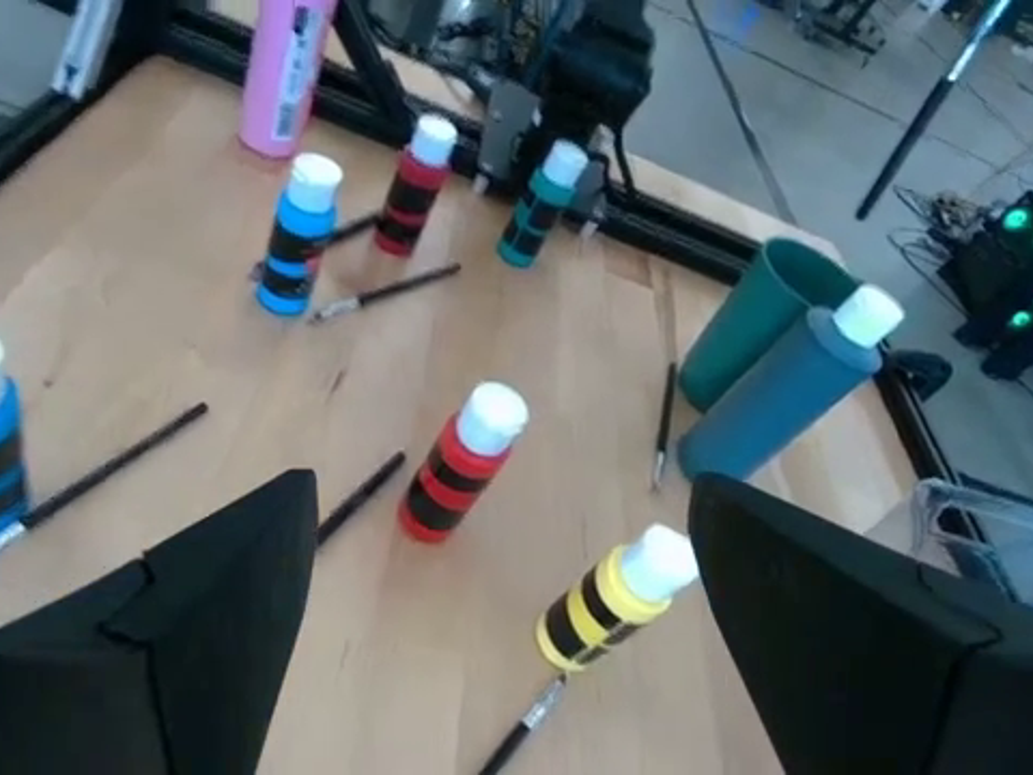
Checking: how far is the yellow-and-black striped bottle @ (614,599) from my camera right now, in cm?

30.6 cm.

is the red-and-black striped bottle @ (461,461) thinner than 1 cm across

No.

